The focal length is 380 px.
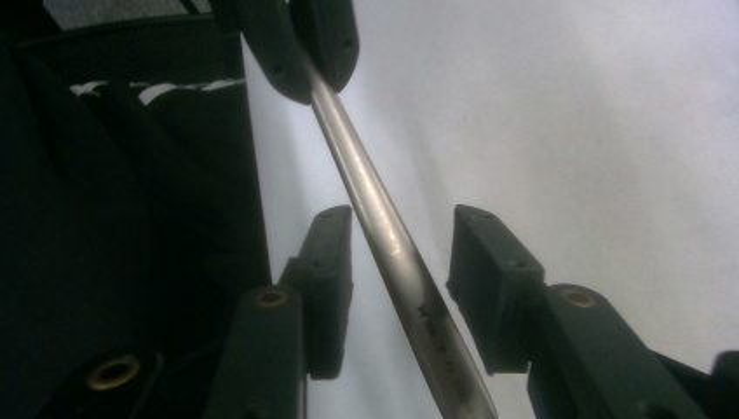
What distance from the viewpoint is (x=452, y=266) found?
0.336ft

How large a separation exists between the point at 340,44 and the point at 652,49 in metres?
0.168

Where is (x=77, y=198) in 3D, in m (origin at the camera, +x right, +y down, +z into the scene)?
(-0.128, -0.005, 0.165)

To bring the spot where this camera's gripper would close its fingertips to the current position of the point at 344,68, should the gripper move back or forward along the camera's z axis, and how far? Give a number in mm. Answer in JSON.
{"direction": "back", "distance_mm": 19}

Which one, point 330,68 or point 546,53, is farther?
point 546,53

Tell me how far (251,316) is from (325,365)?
2.0 centimetres

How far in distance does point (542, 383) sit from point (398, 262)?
0.121ft

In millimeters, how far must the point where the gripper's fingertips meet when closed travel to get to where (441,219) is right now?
46

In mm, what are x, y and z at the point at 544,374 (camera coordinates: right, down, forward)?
(30, 28, 64)

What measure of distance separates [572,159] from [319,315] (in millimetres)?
136

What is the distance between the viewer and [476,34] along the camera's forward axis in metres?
0.178

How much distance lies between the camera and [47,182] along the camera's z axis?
0.160 meters

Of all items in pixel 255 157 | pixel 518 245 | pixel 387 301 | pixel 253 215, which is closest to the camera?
pixel 518 245

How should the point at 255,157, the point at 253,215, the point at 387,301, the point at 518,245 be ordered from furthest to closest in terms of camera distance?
the point at 253,215, the point at 255,157, the point at 387,301, the point at 518,245

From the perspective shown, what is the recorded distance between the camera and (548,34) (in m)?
0.178

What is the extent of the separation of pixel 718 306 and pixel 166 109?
281 mm

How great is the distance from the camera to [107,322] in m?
0.156

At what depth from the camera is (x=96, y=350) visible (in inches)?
5.94

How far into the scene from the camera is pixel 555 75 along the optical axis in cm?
17.2

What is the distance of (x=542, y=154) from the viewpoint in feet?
0.528

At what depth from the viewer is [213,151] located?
0.690 feet

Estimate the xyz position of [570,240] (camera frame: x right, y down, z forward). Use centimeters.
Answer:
(8.1, 1.2, 15.1)

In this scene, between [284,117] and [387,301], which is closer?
[387,301]

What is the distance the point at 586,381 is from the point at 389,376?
0.095 metres

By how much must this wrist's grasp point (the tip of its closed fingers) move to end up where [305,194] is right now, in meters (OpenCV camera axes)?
(-0.035, -0.013, 0.044)

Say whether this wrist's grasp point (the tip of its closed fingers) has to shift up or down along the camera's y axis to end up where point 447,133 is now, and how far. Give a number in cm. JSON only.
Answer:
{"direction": "up", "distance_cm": 3.9}
